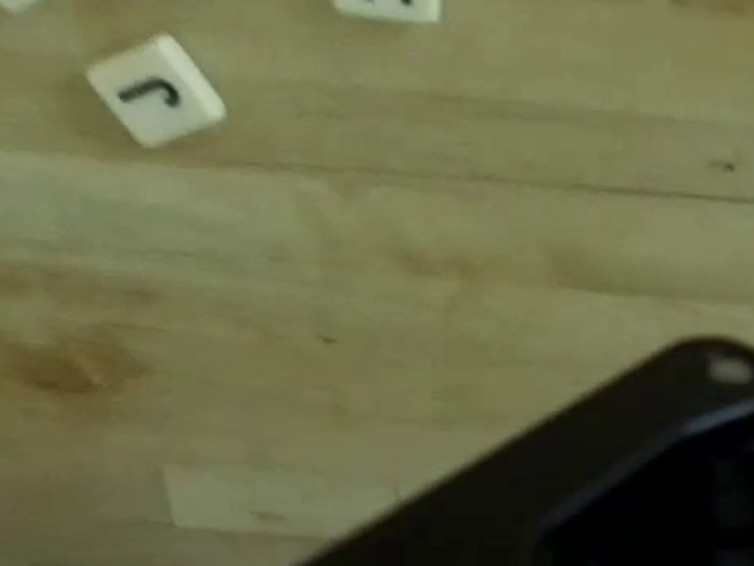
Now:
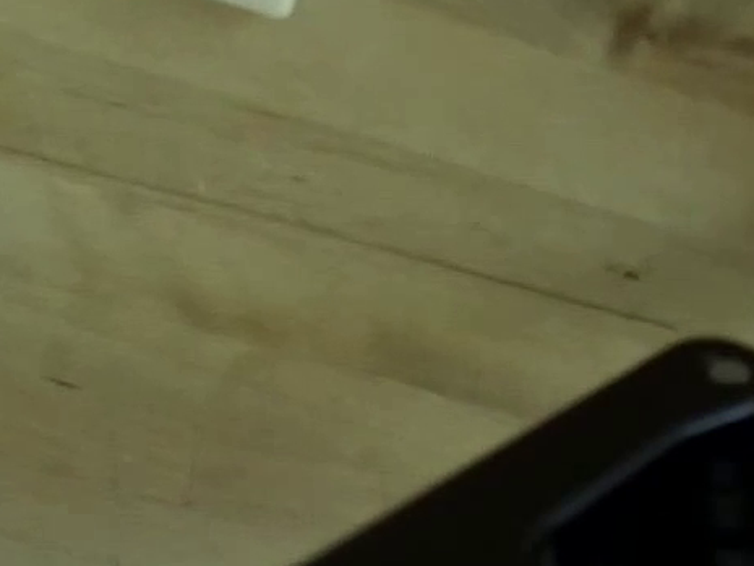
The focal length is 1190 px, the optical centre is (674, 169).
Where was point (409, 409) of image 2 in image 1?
[584, 309]
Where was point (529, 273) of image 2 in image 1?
[651, 180]
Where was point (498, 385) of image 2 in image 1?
[649, 277]
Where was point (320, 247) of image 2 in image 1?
[493, 192]
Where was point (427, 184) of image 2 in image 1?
[561, 126]
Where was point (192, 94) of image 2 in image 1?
[380, 94]
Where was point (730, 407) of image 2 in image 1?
on the gripper
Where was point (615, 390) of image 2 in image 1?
on the gripper
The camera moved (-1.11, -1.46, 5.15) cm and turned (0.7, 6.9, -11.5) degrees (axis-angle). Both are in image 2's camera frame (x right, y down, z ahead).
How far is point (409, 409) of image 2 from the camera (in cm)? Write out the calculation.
Match in image 1: (584, 309)
Lens distortion: small
Without the rotation = (584, 309) rotated by (-0.7, -6.9, 11.5) degrees = (410, 291)
Disparity in y = 291 - 409 = -118 px
Pixels from centre = 291 - 169 = 122 px
Depth = (focal length · move down - pixels from centre · move ahead) / disparity = (1190 · (-1.46) - 122 · 5.15) / (-118) = (-1737.4 - 628.3) / (-118) = -2365.7 / (-118) = 20.0 cm
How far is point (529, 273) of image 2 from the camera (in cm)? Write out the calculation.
Match in image 1: (651, 180)
Lens distortion: small
Without the rotation = (651, 180) rotated by (-0.7, -6.9, 11.5) degrees = (504, 175)
Disparity in y = 175 - 273 = -98 px
Pixels from centre = 175 - 169 = 6 px
Depth = (focal length · move down - pixels from centre · move ahead) / disparity = (1190 · (-1.46) - 6 · 5.15) / (-98) = (-1737.4 - 30.9) / (-98) = -1768.3 / (-98) = 18.0 cm
